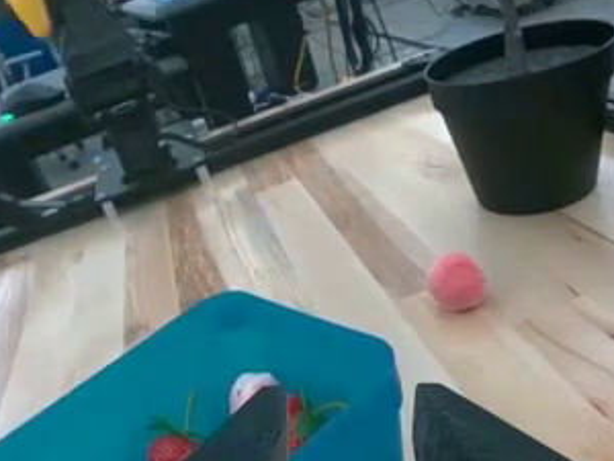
Q: Does the width of the pink ball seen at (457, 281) fall short of 1 centimeter?
A: No.
Q: Should the pink ball go left or right if it is to be horizontally centred in this photo?
A: Left.
Q: From the pink ball, which vertical direction in the image leads to the plant pot seen at (524, 119)? Say up or down.
A: Up.
Q: Left or right: in which direction does the plant pot seen at (524, 119) need to move to be horizontally centred, with the camera kept still?
A: Left.
